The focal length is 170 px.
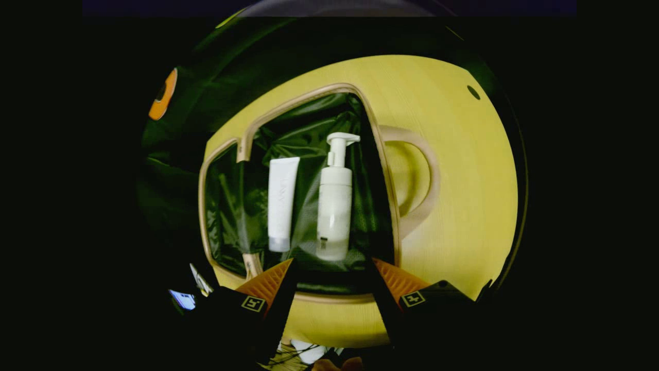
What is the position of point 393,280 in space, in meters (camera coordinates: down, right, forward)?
(0.060, 0.045, 0.096)

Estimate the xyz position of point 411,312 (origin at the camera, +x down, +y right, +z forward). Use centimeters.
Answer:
(5.9, 4.0, 5.5)

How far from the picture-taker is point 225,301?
0.062 meters

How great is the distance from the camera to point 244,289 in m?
0.085

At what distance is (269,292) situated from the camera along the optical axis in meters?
0.085

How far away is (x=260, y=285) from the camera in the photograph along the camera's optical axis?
0.094 m

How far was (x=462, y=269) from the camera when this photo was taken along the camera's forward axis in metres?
0.190

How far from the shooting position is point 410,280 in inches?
3.64

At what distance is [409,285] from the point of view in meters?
0.086

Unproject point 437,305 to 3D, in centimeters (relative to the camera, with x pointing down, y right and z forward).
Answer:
(5.9, 5.5, 5.3)

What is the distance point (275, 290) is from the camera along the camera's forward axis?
0.089 meters

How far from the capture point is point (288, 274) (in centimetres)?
11.8
